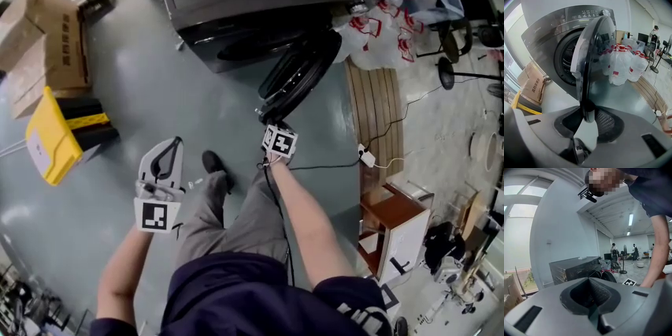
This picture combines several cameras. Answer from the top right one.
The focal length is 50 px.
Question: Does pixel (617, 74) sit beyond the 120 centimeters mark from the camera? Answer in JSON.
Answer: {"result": false}

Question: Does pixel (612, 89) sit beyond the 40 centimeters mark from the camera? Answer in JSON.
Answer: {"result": true}

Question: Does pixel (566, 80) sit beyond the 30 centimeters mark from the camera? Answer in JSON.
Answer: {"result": true}

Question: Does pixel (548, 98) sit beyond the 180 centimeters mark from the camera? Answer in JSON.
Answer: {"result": false}

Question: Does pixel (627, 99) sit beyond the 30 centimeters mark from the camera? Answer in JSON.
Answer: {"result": true}

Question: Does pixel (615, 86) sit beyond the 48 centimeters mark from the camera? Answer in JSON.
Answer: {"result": true}

